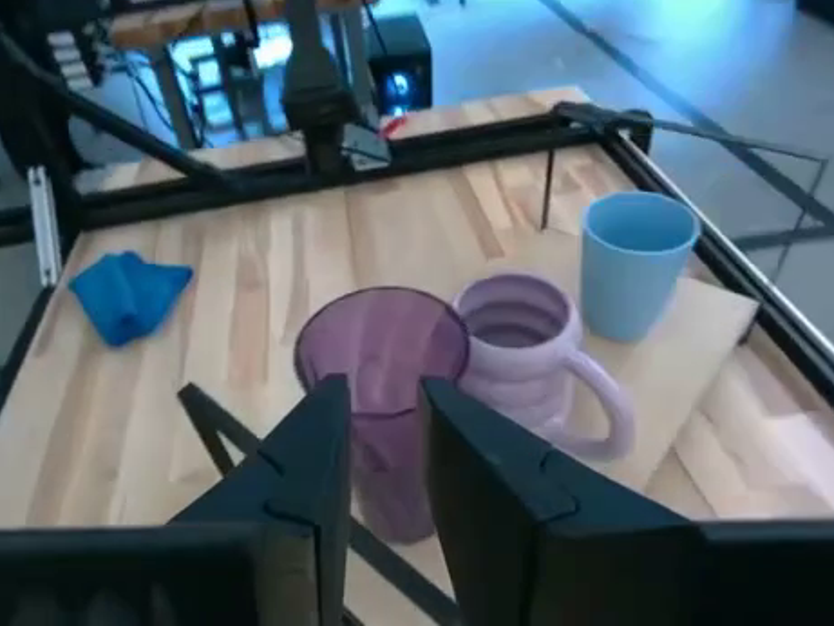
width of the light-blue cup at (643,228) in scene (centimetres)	7
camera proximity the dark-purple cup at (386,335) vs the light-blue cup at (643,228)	dark-purple cup
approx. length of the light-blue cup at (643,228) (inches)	5
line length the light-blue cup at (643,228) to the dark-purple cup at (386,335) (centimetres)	27
